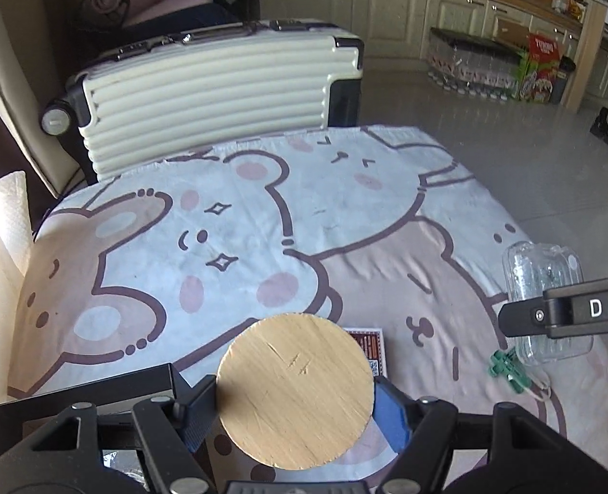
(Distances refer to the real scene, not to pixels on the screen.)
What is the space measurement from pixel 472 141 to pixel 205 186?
0.913m

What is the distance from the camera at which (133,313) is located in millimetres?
353

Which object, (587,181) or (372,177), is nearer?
(372,177)

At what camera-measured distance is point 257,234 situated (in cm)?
43.3

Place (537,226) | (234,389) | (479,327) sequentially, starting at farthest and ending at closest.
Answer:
(537,226), (479,327), (234,389)

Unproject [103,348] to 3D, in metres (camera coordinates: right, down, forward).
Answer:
(-0.211, 0.100, 0.323)

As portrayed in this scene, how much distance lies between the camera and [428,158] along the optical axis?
0.572 meters

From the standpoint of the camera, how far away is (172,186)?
50.4cm

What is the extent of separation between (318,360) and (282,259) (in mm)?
281

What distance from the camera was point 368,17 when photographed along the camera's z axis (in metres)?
1.207

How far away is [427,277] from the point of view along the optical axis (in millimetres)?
389

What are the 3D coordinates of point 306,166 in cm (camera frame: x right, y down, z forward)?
(0.5, -12.3, 53.7)

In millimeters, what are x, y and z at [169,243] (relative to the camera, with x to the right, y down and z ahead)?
(-165, -7, 424)

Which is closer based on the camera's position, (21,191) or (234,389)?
(234,389)

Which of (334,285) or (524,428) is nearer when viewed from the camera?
(524,428)

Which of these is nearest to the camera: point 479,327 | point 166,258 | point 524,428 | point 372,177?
point 524,428

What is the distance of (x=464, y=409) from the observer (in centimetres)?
28.2

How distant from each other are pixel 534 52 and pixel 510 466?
1755mm

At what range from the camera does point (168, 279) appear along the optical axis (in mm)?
383

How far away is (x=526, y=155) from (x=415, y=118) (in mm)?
405

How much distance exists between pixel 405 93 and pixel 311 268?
3.728 ft

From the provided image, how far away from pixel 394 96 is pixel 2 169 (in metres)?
1.227

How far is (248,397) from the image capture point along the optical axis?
0.401 ft
